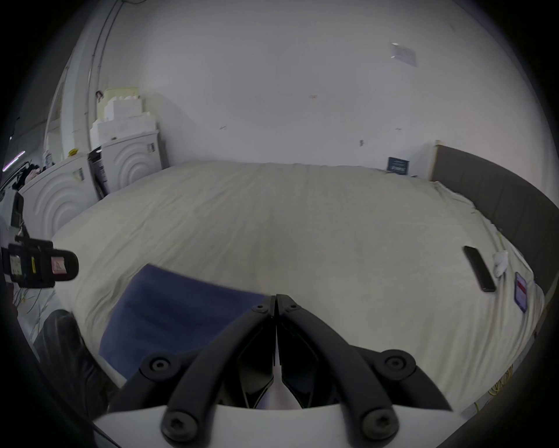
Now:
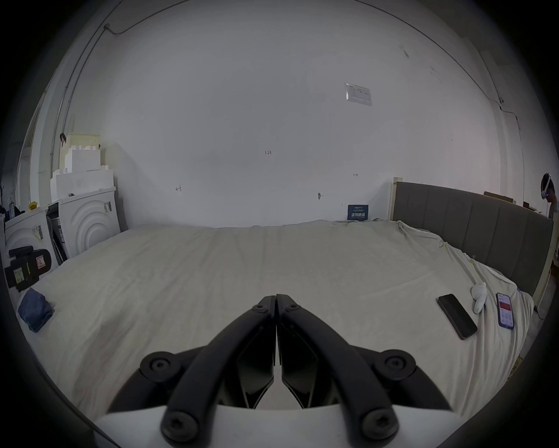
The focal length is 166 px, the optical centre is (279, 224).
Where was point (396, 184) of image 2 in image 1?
[438, 146]
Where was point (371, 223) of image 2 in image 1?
[409, 178]
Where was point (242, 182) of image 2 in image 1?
[287, 122]
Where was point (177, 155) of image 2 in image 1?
[222, 97]
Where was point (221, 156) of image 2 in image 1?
[267, 97]
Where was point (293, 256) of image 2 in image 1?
[333, 185]
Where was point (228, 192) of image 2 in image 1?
[272, 131]
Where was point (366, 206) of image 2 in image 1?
[406, 162]
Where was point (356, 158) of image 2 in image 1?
[400, 113]
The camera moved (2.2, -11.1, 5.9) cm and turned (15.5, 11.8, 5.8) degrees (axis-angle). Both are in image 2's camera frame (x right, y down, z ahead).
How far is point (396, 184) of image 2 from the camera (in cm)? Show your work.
Same point in image 1: (438, 146)
Lens distortion: too large to triangulate
Depth by eye ≈ 100.4 cm
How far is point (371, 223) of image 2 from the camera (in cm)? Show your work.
Same point in image 1: (409, 178)
Lens distortion: too large to triangulate
Depth by eye ≈ 97.5 cm
